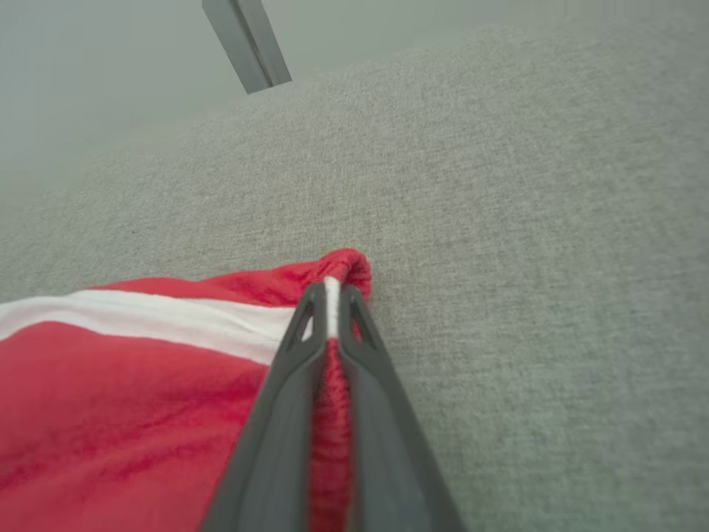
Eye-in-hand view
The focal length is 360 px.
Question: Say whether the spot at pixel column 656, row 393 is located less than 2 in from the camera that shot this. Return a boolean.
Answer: False

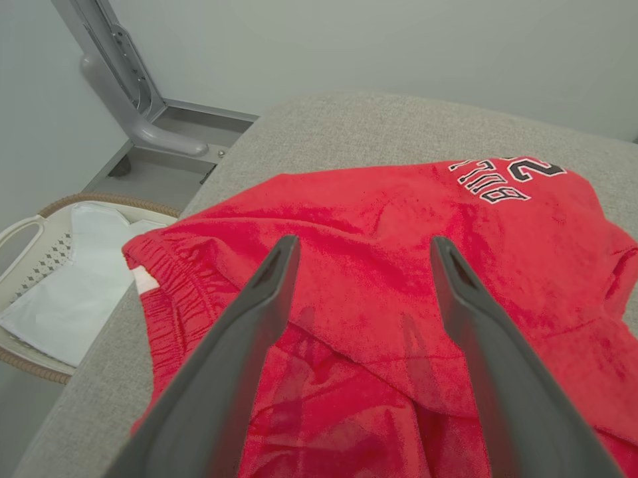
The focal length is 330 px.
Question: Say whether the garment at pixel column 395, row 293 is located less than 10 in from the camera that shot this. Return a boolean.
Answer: True

